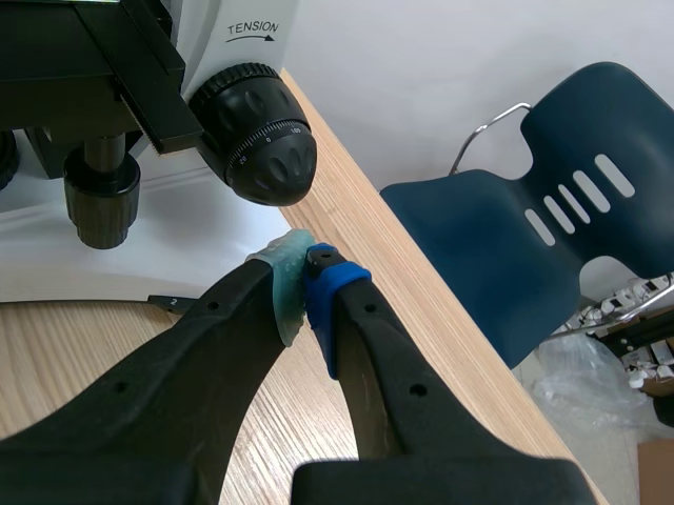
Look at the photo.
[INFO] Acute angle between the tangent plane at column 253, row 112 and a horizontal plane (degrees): 26
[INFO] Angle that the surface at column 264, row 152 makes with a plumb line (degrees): 45
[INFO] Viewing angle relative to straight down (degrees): 41
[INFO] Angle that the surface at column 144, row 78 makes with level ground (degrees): 3
